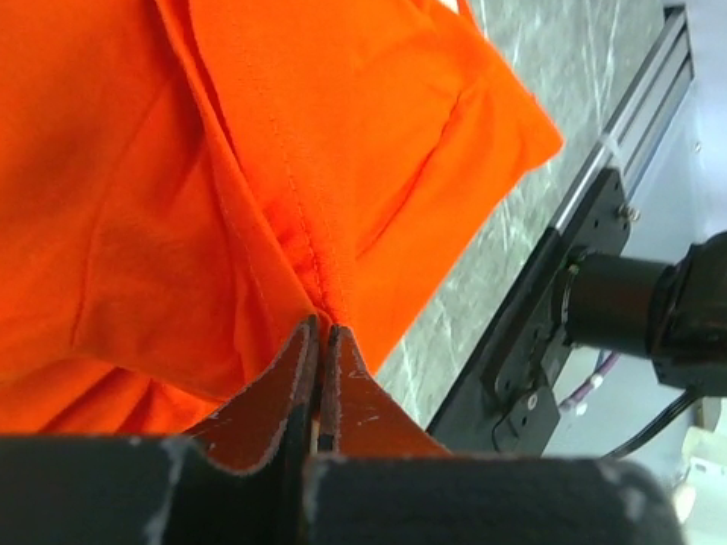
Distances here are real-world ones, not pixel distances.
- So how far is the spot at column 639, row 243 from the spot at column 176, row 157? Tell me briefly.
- About 0.442 metres, straight-line.
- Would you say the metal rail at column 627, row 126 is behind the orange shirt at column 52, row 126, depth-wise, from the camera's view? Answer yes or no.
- yes
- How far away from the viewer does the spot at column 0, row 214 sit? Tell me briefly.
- The depth is 0.147 metres.
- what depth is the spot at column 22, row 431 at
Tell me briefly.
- 0.164 metres or so.
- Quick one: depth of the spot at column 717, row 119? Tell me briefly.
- The spot at column 717, row 119 sits about 0.568 metres away.
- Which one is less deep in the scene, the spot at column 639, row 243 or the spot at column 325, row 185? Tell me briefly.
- The spot at column 325, row 185 is closer.
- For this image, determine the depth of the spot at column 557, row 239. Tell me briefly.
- The depth is 0.395 metres.
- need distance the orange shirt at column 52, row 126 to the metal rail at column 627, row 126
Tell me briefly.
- Somewhere around 0.424 metres.
